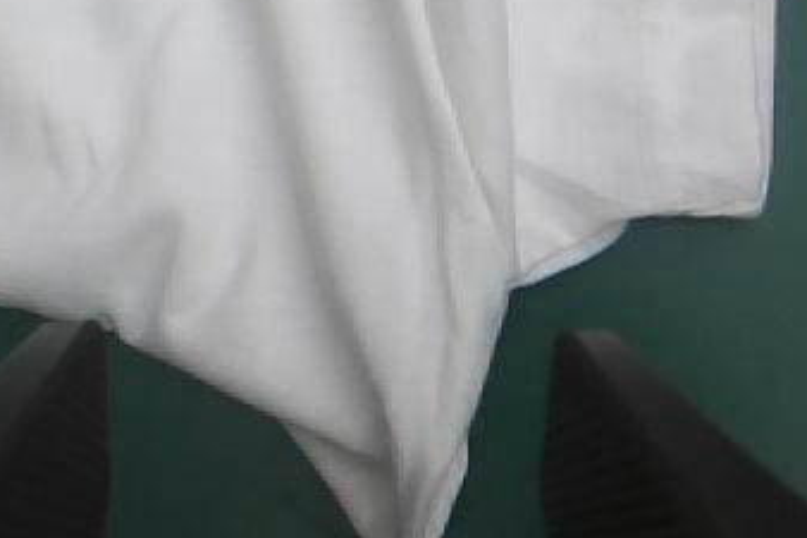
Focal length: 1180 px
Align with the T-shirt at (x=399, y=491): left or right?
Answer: I'm going with right.
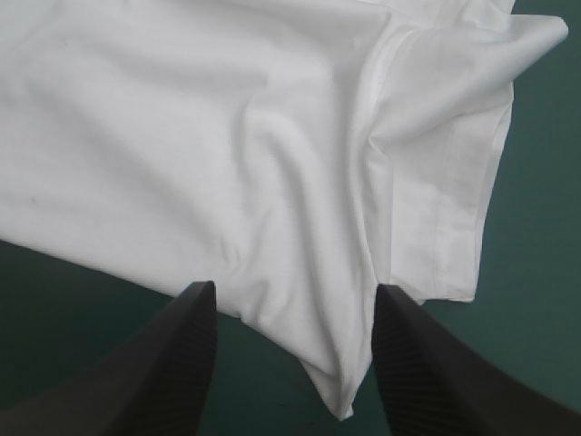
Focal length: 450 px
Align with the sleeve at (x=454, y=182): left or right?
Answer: I'm going with right.
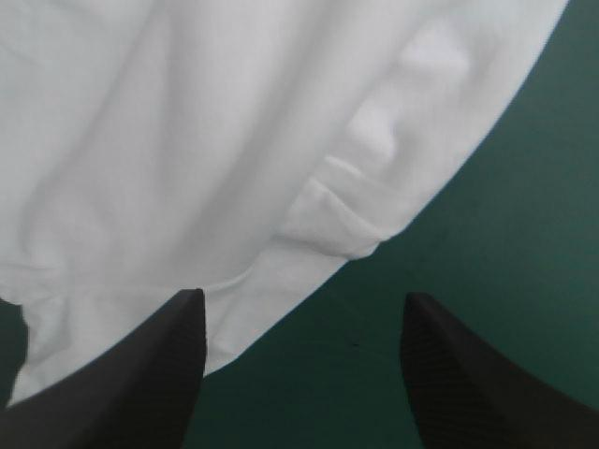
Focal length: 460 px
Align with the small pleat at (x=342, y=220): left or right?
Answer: I'm going with right.
